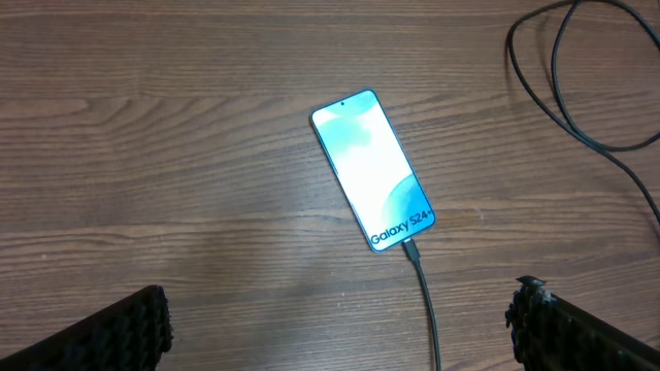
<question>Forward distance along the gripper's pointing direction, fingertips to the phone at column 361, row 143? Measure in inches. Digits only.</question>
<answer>10.1</answer>
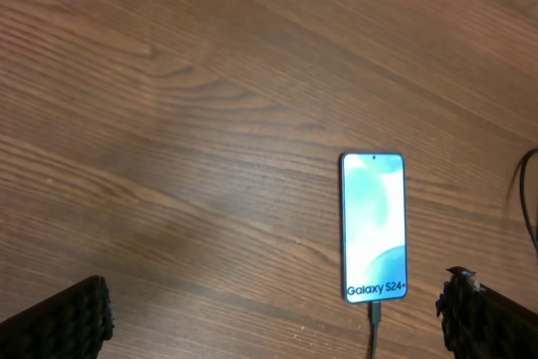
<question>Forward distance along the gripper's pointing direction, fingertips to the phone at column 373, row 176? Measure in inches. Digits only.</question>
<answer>9.6</answer>
